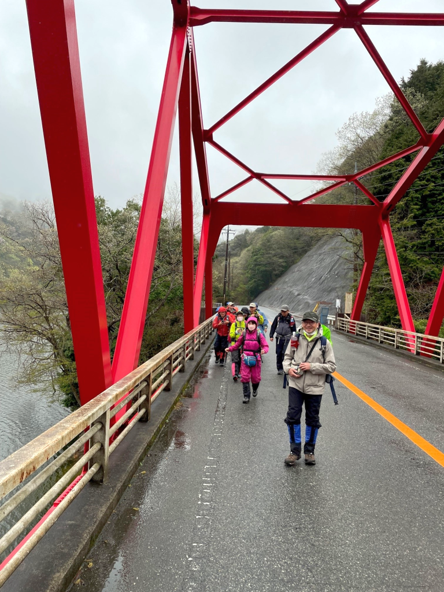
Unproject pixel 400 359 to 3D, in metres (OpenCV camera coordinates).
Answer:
(6.29, 2.23, 13.95)

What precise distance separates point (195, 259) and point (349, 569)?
34.2m

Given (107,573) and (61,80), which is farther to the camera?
(61,80)

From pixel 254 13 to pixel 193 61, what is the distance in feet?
5.69

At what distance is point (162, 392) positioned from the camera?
6762 mm

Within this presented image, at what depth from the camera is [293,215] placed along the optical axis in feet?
59.3

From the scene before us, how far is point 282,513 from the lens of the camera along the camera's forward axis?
318cm

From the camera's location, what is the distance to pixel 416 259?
2342 centimetres

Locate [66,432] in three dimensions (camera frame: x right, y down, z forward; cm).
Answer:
(-104, 90, 263)

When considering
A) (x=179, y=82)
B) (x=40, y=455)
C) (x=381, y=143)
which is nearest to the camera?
(x=40, y=455)

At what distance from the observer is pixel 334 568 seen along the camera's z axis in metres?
2.50

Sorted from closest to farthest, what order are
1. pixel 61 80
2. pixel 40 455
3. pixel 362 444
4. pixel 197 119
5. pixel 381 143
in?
pixel 40 455, pixel 61 80, pixel 362 444, pixel 197 119, pixel 381 143

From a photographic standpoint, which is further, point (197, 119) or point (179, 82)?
point (197, 119)

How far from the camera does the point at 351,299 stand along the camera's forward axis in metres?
29.1

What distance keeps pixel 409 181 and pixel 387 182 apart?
15929 millimetres

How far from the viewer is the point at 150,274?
5734 mm

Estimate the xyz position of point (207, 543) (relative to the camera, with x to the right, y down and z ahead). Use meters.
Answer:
(-0.10, 1.71, 2.74)

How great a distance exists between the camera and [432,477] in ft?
12.8

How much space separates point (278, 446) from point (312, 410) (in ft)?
2.50

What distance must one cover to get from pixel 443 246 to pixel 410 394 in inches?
735

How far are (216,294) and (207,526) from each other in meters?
62.5

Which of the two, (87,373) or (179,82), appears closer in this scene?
(87,373)

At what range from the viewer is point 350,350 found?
15617mm
